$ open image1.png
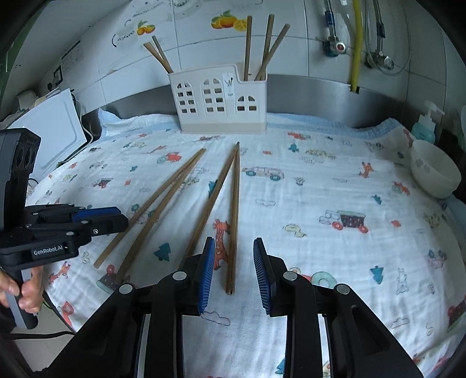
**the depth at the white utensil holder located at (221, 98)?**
0.302 m.

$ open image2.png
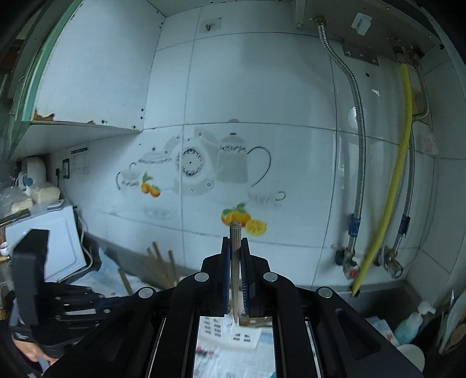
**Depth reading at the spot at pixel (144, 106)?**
0.386 m.

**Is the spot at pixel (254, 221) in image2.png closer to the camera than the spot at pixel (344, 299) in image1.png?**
No.

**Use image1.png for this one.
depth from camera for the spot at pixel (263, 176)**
0.229 m.

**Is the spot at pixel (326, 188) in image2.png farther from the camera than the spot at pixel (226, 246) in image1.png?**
Yes.

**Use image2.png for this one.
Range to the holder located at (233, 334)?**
0.281 m.

